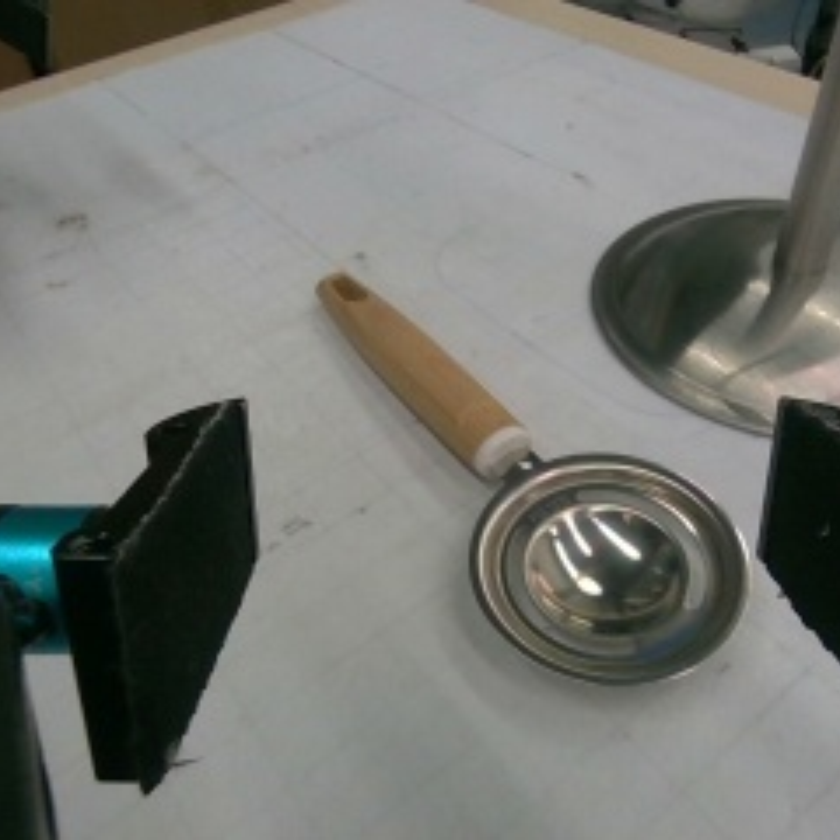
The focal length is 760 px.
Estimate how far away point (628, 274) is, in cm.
30.6
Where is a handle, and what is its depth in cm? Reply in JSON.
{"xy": [484, 435], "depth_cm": 22.9}
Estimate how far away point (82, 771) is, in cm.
18.6
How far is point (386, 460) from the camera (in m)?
0.250
